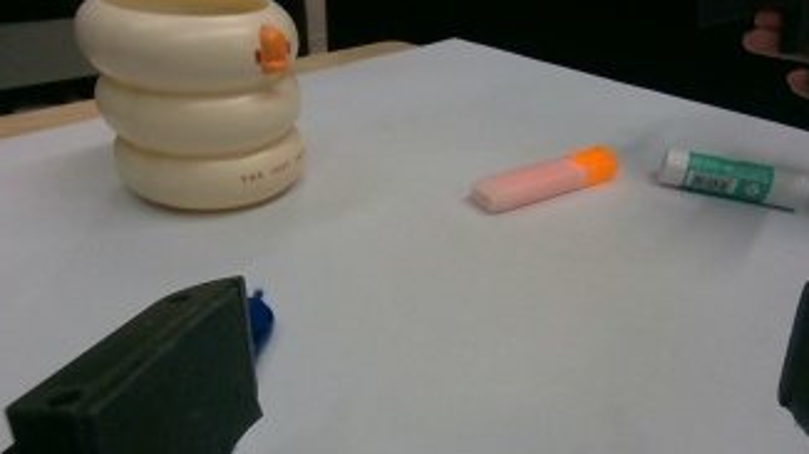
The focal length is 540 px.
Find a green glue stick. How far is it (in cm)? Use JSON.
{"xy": [745, 182], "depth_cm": 36.6}
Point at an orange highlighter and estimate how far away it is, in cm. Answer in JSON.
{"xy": [557, 177], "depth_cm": 35.1}
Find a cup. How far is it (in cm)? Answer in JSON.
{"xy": [187, 45], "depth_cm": 24.3}
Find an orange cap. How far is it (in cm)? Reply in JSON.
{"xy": [596, 160], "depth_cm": 37.1}
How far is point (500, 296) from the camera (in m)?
0.261
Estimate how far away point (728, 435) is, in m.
0.205
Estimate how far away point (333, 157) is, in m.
0.371
